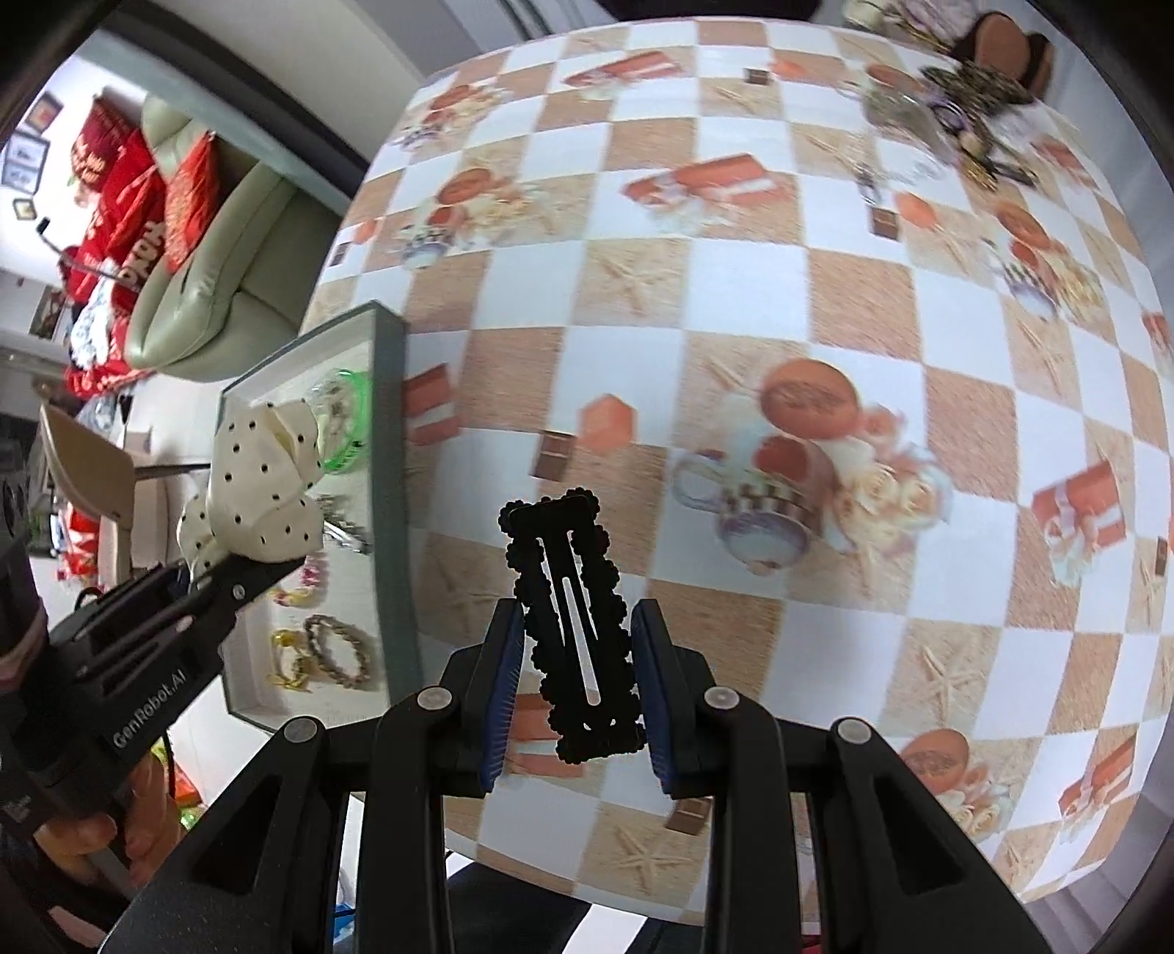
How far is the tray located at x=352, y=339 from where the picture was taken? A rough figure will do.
12 in.

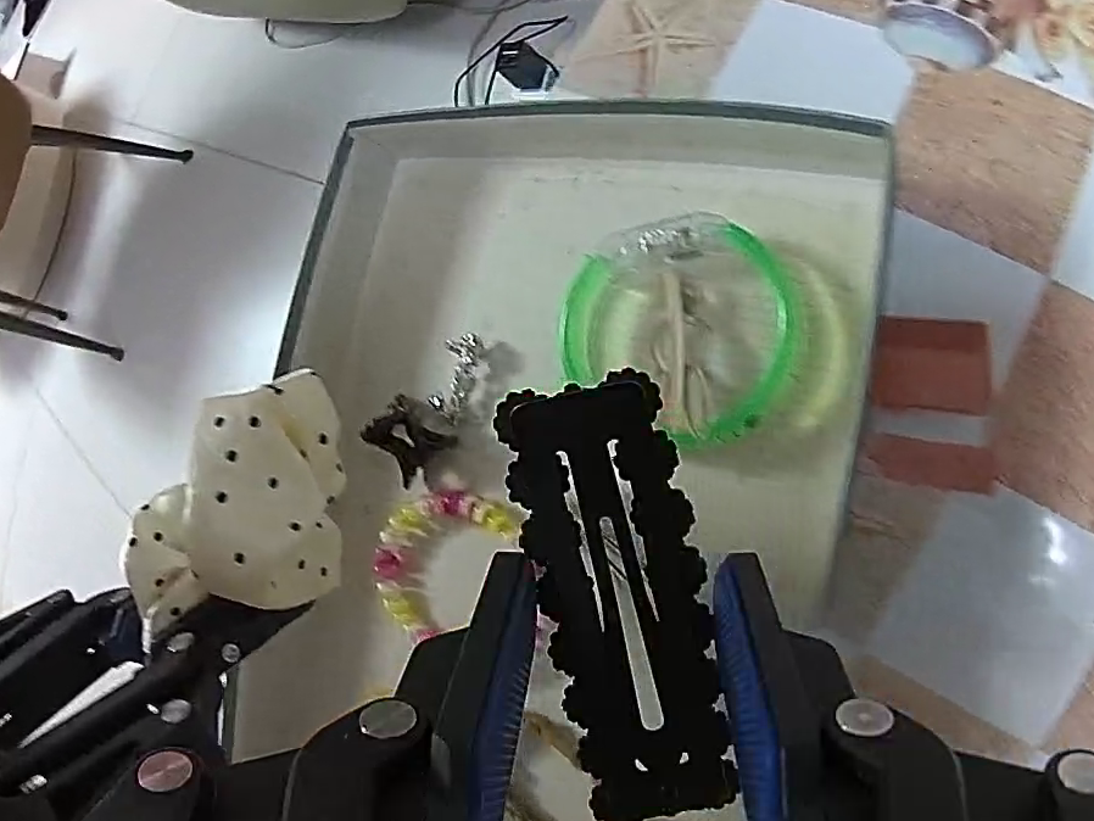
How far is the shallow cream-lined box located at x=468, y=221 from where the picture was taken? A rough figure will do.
11 in.

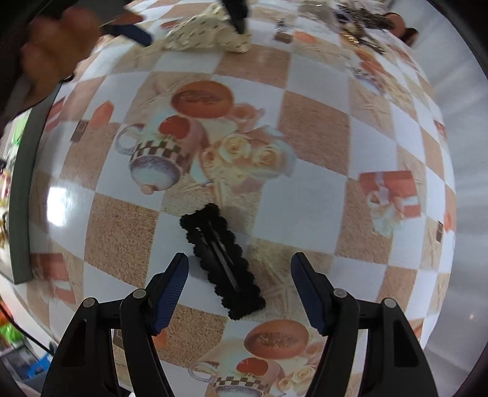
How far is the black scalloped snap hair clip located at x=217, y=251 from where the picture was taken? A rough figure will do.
5 in.

